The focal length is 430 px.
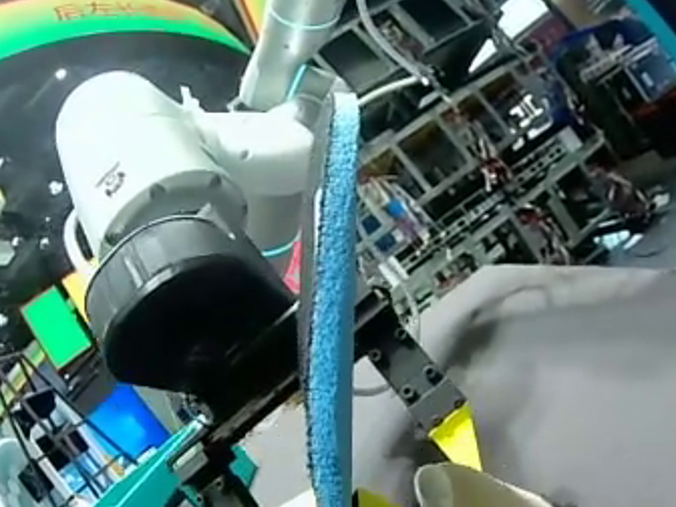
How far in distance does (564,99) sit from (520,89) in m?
0.29

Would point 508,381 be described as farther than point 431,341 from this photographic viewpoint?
No

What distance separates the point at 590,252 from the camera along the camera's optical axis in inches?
94.36

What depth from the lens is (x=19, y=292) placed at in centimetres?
624.6

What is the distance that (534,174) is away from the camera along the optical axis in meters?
2.38

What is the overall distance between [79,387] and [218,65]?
231.18 inches

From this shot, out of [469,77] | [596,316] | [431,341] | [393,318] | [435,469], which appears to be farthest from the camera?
[469,77]

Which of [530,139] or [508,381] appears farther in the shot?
[530,139]

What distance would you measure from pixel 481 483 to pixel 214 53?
249.32 inches

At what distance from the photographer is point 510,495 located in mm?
97

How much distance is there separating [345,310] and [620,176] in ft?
9.54

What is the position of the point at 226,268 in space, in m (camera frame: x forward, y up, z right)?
(0.145, -0.004, -0.039)

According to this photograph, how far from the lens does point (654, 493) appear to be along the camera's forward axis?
0.14 m

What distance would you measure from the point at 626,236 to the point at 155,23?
5.27 m

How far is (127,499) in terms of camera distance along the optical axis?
380 mm

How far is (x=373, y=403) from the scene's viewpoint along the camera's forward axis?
607mm

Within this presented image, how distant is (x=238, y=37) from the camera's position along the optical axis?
212.11 inches

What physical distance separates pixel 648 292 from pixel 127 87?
18.35 inches

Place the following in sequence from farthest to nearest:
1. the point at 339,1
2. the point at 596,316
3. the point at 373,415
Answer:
the point at 373,415
the point at 339,1
the point at 596,316

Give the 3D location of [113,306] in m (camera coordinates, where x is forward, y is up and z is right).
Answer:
(0.127, -0.015, -0.075)

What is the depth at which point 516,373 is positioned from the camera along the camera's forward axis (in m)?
0.38

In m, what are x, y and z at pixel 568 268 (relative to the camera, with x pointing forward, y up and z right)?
(0.541, -0.010, 0.324)

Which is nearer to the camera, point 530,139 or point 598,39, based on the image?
point 530,139
